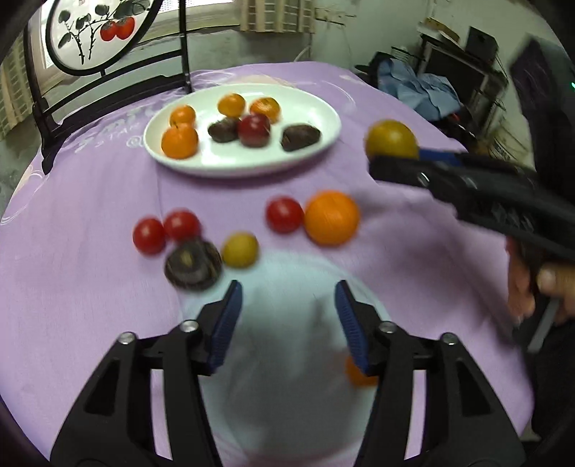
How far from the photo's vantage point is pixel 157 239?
0.150 m

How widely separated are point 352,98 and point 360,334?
1.364 feet

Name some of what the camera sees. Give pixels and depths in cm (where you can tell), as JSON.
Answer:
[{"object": "small orange fruit", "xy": [355, 373]}, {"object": "plate", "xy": [215, 158], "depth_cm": 22.8}, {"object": "small yellow fruit", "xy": [240, 250], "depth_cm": 14.8}, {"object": "dark fruit", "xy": [193, 265], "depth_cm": 13.9}, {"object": "big orange", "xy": [332, 217], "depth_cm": 15.2}]

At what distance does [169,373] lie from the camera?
49mm

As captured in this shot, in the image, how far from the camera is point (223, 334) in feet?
0.261

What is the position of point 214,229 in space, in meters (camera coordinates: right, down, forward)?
(-0.061, 0.001, 0.179)

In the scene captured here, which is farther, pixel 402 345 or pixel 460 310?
pixel 460 310

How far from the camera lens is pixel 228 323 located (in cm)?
8.7

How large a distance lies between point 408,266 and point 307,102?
0.275 meters

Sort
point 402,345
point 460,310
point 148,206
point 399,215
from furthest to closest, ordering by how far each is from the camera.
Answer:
1. point 399,215
2. point 148,206
3. point 460,310
4. point 402,345

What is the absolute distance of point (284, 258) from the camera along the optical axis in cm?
16.9

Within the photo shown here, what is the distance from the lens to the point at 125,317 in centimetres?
12.4

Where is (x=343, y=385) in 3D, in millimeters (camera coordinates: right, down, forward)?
(37, 104, 115)

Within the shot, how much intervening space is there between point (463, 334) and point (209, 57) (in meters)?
1.183

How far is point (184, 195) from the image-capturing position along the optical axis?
0.650ft

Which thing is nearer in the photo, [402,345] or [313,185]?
[402,345]

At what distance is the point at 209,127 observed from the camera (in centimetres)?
23.5

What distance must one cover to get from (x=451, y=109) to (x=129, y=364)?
1.187 metres
